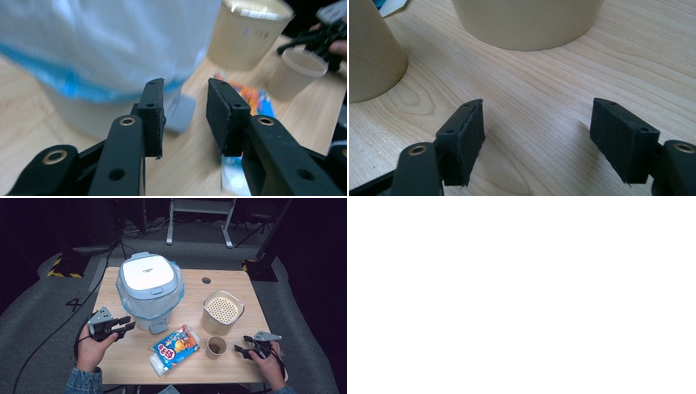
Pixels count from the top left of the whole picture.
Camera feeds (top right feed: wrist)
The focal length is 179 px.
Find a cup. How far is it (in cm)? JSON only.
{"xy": [371, 60], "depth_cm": 10.5}
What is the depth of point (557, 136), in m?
0.105
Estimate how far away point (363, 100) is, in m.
0.118
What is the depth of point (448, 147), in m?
0.062
